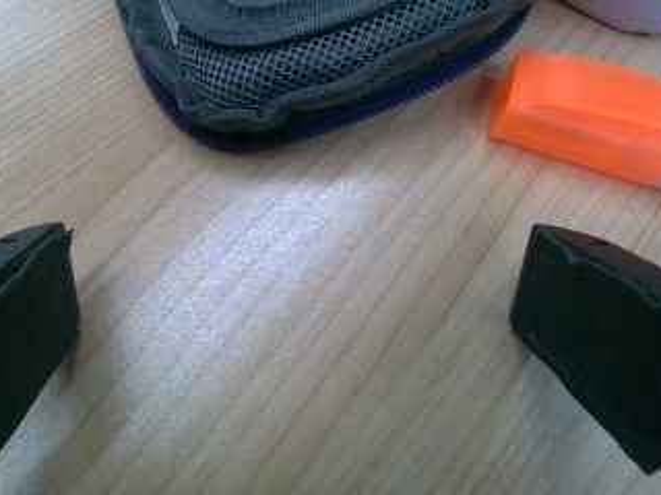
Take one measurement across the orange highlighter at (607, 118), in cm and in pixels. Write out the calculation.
Actual size ≈ 2.5 cm
Endpoints: (592, 170), (623, 66)
Apparent size = √((623 - 592)² + (170 - 66)²) = 109 px
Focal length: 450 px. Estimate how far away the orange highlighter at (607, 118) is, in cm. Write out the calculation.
Depth = focal length × actual size / apparent size = 450 × 2.5 / 109 = 10.3 cm
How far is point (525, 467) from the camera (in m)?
0.086
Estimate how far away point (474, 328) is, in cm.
9.6
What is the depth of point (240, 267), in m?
0.101
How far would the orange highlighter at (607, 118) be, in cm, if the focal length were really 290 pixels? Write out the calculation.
Depth = focal length × actual size / apparent size = 290 × 2.5 / 109 = 6.7 cm
